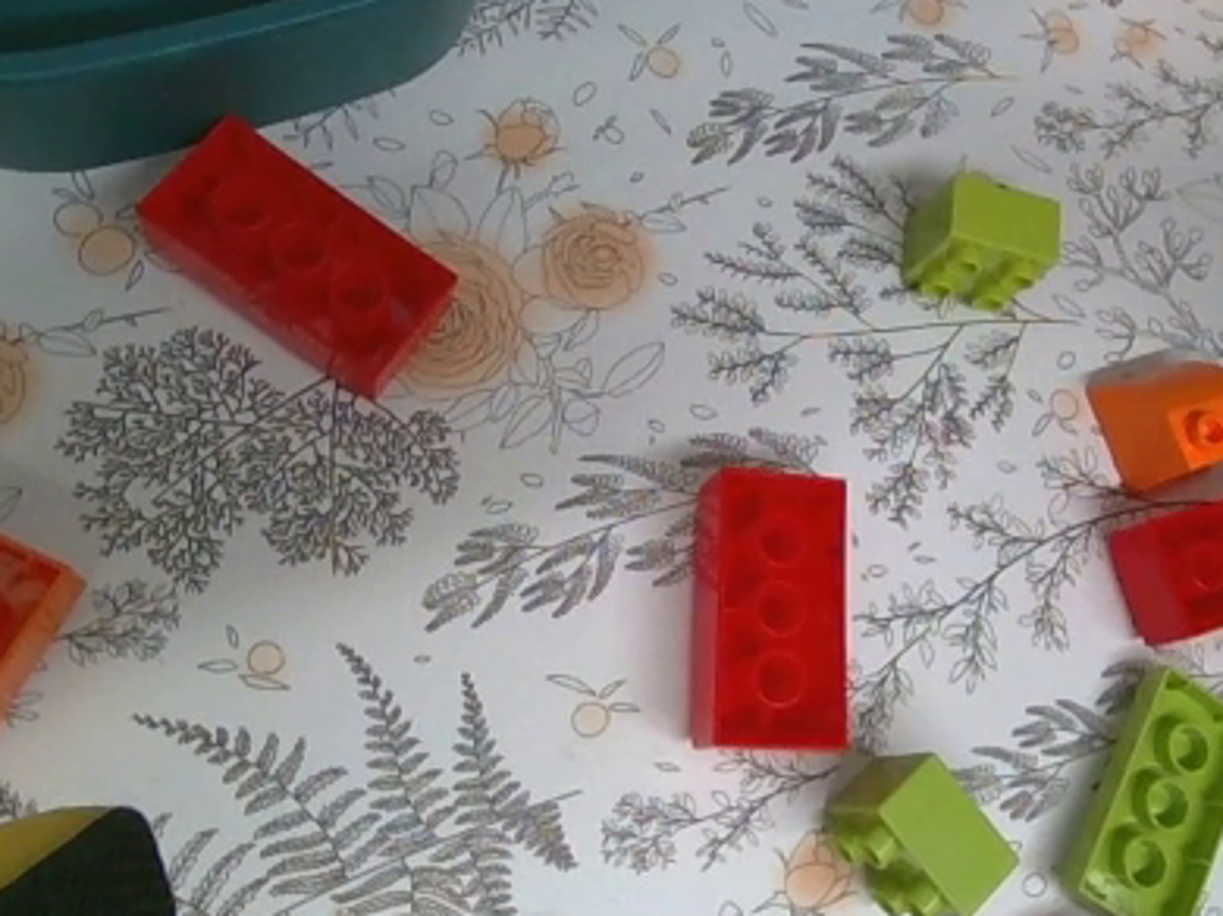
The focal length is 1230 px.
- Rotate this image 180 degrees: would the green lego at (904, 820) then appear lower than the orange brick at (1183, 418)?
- no
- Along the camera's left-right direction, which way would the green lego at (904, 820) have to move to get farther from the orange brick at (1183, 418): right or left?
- left
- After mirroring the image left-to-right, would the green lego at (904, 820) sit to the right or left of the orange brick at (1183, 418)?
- right
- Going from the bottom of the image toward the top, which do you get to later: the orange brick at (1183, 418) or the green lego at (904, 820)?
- the orange brick
